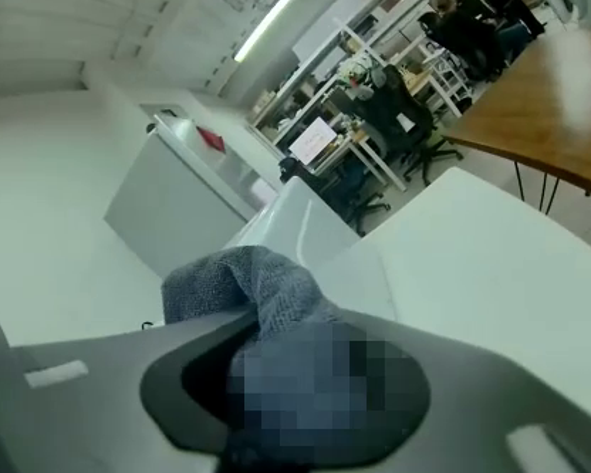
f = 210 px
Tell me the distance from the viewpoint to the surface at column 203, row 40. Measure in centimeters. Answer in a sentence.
In camera coordinates, the surface at column 203, row 40 has a depth of 184.8 cm.

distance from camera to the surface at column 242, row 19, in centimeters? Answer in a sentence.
Along the camera's viewing axis, the surface at column 242, row 19 is 193.7 cm out.

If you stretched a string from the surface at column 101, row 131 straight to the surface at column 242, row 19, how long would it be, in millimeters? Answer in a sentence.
The actual distance between the surface at column 101, row 131 and the surface at column 242, row 19 is close to 2422 mm.

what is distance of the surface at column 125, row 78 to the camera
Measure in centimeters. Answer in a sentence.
Seen from the camera, the surface at column 125, row 78 lies at a depth of 117.2 cm.

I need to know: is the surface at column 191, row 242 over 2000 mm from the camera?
No

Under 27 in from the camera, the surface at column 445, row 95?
No

